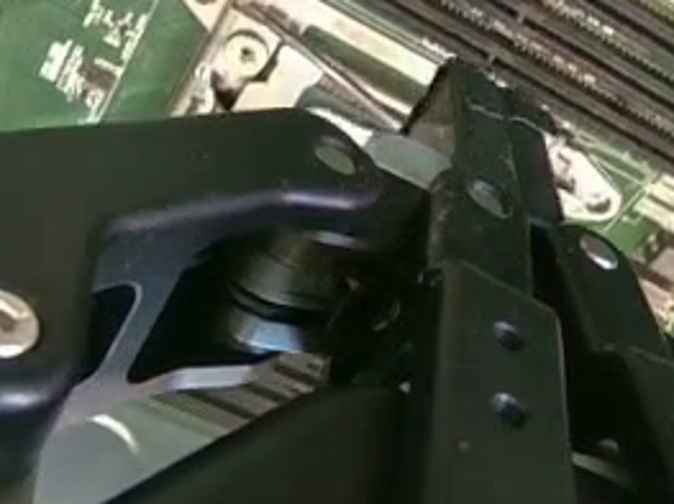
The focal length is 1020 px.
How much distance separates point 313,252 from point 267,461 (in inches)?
1.32

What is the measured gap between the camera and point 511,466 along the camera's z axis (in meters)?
0.076

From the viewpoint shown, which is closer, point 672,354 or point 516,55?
point 672,354

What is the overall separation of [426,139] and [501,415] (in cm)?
6.7

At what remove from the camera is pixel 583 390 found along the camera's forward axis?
0.339 feet

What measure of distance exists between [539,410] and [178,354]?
0.128 ft

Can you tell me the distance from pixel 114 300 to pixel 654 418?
0.050m

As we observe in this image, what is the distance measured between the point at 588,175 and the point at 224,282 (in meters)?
0.124

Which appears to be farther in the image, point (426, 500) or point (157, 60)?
point (157, 60)

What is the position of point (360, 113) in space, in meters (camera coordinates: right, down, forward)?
(0.005, -0.028, 0.203)

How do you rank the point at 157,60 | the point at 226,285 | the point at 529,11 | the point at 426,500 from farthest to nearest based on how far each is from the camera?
1. the point at 157,60
2. the point at 529,11
3. the point at 226,285
4. the point at 426,500

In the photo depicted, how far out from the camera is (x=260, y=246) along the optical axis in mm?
104

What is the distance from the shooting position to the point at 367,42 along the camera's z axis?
0.197 metres

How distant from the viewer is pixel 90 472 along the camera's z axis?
256 millimetres

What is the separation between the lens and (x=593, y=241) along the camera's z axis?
0.406 feet

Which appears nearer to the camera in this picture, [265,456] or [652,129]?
[265,456]

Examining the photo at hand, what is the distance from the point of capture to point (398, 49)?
0.197 m

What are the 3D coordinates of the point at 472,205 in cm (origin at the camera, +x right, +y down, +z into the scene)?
(1.6, -0.5, 11.6)

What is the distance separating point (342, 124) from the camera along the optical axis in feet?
0.663

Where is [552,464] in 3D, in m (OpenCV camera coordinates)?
(0.017, 0.016, 0.078)

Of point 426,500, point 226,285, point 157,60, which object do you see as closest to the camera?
point 426,500

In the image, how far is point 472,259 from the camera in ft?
0.345

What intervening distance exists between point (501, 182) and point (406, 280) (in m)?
0.025
